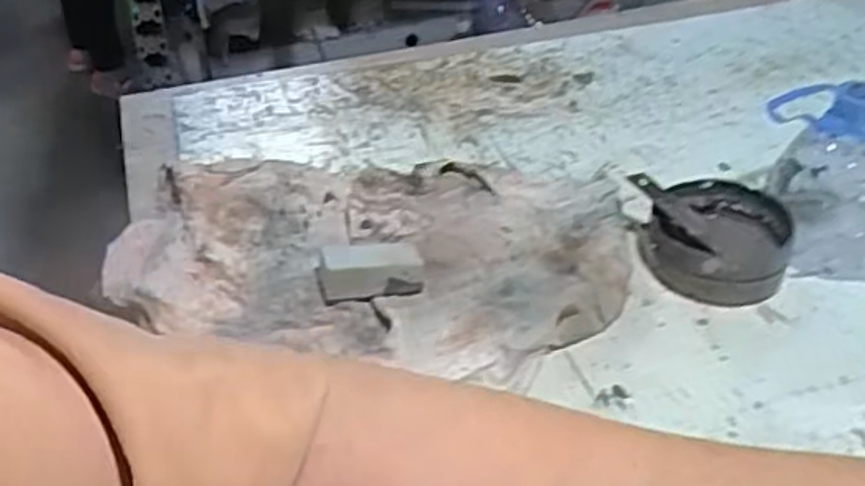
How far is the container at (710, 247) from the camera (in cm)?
61.8
